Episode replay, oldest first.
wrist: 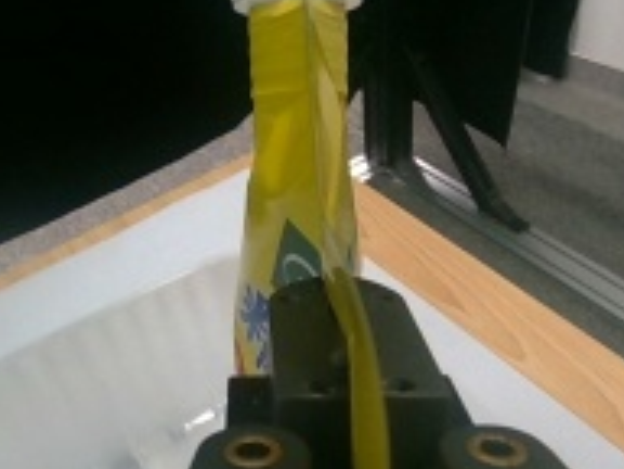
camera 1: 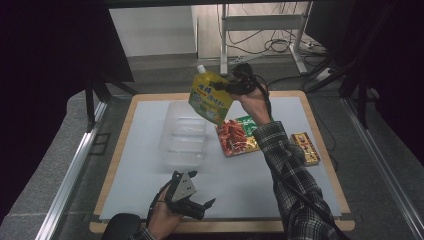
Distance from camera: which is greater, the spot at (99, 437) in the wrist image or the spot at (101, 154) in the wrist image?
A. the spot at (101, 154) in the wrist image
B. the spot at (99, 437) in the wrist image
A
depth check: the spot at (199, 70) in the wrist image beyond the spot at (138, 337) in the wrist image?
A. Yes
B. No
A
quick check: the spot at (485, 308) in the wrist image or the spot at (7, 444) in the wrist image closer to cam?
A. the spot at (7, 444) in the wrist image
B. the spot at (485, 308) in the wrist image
A
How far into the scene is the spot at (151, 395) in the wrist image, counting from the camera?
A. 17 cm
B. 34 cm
B
